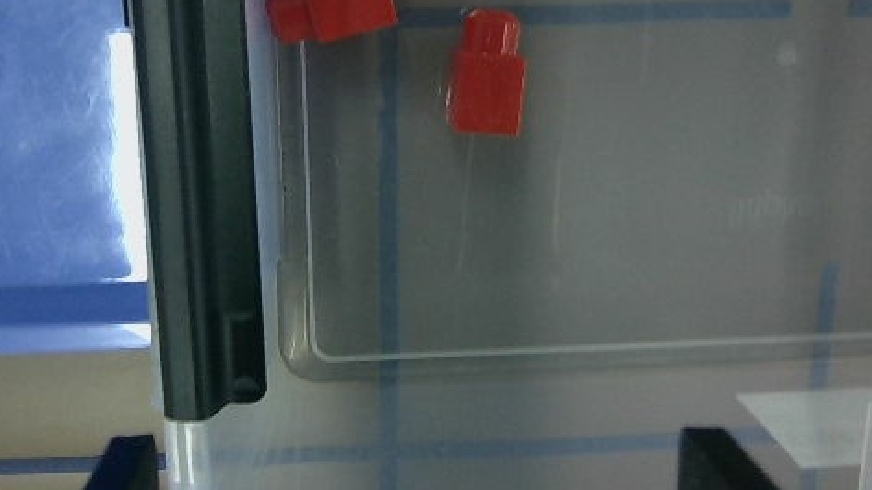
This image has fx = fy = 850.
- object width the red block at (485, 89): 3.3 centimeters.
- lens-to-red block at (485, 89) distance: 39.4 centimeters.
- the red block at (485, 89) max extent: 5.7 centimeters.
